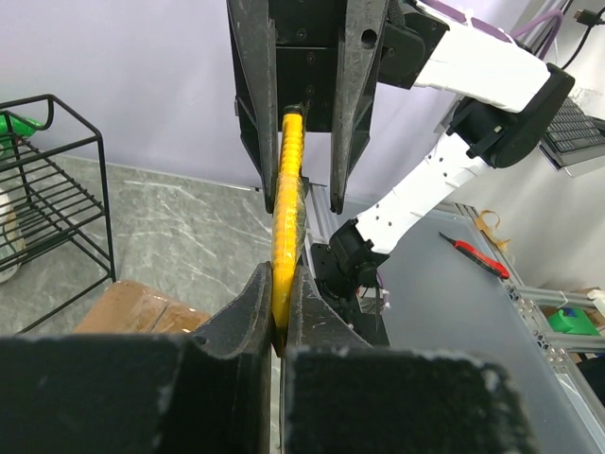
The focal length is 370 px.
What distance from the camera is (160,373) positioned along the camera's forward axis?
0.03 metres

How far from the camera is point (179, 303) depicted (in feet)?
1.01

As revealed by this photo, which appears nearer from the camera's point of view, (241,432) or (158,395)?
(158,395)

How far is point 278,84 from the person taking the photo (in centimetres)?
20.5

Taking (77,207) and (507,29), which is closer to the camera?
(77,207)

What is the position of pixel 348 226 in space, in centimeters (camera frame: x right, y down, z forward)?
(7.5, -0.5, 58.9)

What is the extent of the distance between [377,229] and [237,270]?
247 millimetres

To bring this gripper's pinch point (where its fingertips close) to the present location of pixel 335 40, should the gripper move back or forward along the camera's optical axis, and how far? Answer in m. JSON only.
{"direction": "forward", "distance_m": 0.040}

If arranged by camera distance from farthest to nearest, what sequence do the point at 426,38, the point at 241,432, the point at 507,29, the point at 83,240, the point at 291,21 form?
the point at 507,29 → the point at 83,240 → the point at 426,38 → the point at 291,21 → the point at 241,432

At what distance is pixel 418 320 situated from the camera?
70.1 centimetres

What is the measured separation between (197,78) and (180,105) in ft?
0.21

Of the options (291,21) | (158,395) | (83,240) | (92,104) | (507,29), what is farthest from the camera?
(507,29)

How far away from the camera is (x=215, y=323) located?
0.09 meters

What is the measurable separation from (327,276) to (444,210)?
51.9 centimetres

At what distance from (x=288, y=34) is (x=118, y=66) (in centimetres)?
54.0

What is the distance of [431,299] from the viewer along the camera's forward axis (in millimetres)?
753

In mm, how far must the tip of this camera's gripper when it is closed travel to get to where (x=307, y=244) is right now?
585

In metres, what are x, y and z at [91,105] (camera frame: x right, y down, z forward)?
(-0.369, -0.218, 0.644)

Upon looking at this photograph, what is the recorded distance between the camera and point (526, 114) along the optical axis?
41.8 cm

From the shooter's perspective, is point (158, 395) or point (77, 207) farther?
point (77, 207)

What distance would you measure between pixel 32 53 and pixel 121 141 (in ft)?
0.61

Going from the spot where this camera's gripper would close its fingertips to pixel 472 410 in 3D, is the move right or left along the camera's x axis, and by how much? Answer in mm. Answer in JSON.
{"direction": "right", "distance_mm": 20}

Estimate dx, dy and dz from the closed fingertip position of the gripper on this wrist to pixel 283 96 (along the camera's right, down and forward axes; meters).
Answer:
(-0.004, -0.094, 0.061)

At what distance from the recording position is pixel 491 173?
1009 mm

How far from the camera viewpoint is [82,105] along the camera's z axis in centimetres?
64.2

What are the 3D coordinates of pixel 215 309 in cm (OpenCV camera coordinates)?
(-13.1, 12.2, 56.1)

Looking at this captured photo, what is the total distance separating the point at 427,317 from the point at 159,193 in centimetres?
56.2
